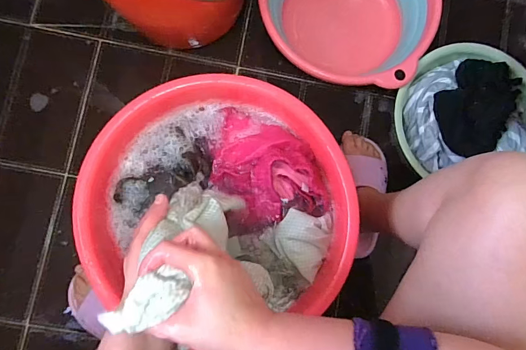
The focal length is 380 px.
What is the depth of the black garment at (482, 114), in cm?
72.0
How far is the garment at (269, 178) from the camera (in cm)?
54.4
